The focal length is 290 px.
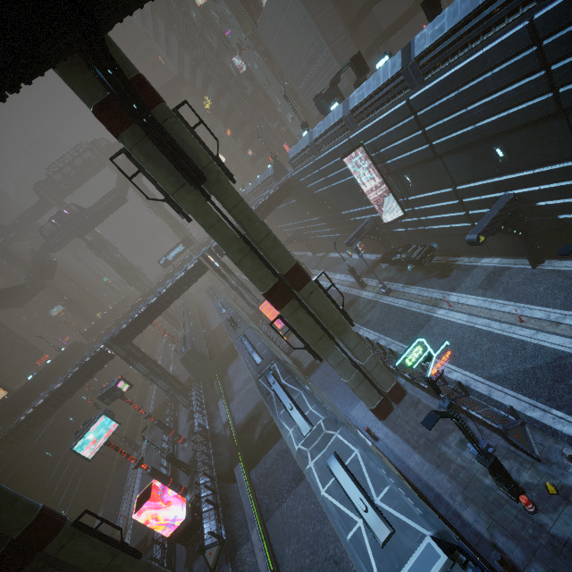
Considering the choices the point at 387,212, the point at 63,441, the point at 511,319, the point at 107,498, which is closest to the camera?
the point at 511,319

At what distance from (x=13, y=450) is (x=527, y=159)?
45.8m

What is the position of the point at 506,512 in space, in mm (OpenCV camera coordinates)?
(7860, 8083, 10203)

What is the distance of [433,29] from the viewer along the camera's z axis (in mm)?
13375

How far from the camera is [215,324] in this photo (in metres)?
56.2

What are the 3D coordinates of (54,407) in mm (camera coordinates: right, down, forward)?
(-23124, 12121, 28625)

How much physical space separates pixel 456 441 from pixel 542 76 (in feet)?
50.7

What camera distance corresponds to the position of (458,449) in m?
12.6

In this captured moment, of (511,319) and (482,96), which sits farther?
(511,319)

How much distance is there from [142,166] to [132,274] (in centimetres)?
6189

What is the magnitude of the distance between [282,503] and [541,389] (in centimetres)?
1523

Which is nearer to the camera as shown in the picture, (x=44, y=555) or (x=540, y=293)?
(x=44, y=555)

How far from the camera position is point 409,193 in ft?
69.6

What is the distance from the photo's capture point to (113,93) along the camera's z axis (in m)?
9.48

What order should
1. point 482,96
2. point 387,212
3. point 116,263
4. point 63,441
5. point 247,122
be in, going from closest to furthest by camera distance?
point 482,96 → point 387,212 → point 63,441 → point 247,122 → point 116,263

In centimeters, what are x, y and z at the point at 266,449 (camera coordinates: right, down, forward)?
(-147, 1250, 2192)

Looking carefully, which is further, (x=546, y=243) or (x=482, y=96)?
(x=546, y=243)

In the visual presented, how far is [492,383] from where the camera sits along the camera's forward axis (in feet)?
45.0

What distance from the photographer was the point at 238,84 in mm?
47812

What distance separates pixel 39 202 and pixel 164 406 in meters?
61.6

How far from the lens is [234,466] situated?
2175 centimetres

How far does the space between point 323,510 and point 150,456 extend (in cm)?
2358

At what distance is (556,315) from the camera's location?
14.1 meters
